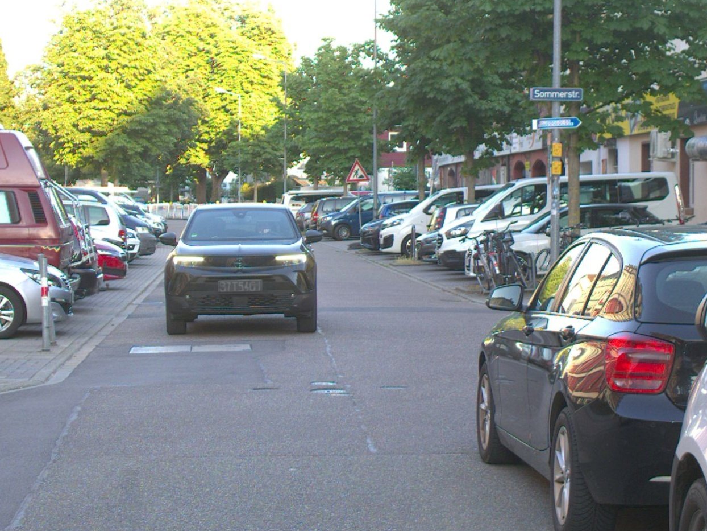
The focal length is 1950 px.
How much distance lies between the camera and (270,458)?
11908 millimetres

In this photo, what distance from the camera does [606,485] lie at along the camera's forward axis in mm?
8328

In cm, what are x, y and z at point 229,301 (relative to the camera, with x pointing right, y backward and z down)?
(-143, -2239, 41)

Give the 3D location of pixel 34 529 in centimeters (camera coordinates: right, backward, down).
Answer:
(-152, -924, 125)

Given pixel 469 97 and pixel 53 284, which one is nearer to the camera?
pixel 53 284

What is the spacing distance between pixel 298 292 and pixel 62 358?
3.82 meters

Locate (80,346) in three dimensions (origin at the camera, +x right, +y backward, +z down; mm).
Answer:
(-2947, -20930, 864)

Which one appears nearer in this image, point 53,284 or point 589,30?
point 53,284

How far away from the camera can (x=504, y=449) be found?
11.2 metres

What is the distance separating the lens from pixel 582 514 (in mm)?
8660

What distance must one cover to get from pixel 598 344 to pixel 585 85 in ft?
72.6

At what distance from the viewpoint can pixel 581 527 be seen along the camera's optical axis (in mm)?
8685

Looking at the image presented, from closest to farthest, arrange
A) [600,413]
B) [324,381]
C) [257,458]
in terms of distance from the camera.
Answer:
[600,413] → [257,458] → [324,381]

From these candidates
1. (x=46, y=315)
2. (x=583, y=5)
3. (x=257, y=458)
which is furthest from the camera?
(x=583, y=5)

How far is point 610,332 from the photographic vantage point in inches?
337

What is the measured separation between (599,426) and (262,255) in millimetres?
14104

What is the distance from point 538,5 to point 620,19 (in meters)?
3.55

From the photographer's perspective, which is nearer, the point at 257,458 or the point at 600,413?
the point at 600,413

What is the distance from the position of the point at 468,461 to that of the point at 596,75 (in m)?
22.6

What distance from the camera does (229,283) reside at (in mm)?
22005

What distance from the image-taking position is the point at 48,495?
10319 millimetres

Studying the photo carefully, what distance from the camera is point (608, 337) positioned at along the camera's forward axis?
8575 millimetres

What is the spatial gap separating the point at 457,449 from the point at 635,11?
21.1m
